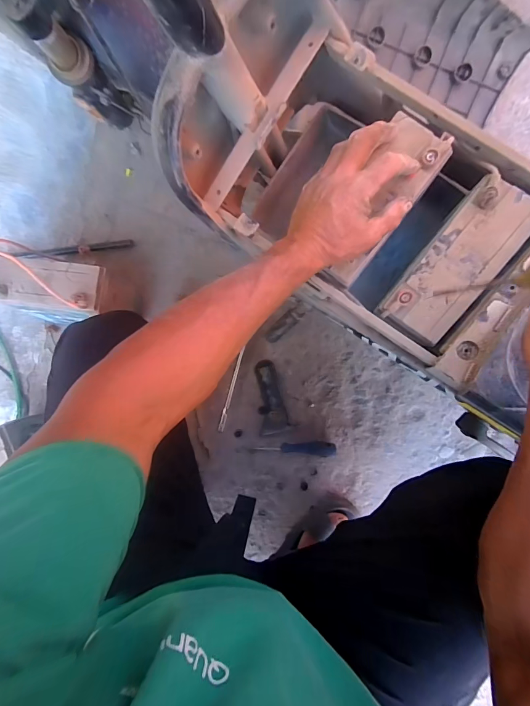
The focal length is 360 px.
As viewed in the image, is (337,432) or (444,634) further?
(337,432)

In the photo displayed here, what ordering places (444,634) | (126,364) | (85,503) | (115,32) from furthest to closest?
(115,32)
(444,634)
(126,364)
(85,503)

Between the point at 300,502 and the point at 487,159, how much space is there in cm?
61.1

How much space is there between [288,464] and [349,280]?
1.364 ft

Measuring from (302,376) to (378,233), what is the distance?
369mm

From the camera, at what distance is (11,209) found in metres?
0.719

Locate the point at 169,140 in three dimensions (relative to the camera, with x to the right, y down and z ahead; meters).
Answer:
(-0.093, -0.208, 0.348)

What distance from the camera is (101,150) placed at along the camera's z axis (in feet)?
2.390

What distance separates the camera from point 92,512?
207 mm

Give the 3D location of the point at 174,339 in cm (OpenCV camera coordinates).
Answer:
(-7.4, -1.1, 28.8)

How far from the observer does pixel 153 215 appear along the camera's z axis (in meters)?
0.747

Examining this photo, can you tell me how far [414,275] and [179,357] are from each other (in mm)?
274

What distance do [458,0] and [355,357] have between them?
579 millimetres

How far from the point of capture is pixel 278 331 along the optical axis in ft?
2.211

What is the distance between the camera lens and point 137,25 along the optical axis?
0.380 meters

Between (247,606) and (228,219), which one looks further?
(228,219)

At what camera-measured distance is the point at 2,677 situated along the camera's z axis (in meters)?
0.145

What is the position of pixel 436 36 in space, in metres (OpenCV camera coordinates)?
(0.281, -0.520, 0.585)

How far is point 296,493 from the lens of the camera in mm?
693

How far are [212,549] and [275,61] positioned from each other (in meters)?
0.598

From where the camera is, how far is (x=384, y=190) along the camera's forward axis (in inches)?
15.18

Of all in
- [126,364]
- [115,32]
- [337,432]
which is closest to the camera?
[126,364]
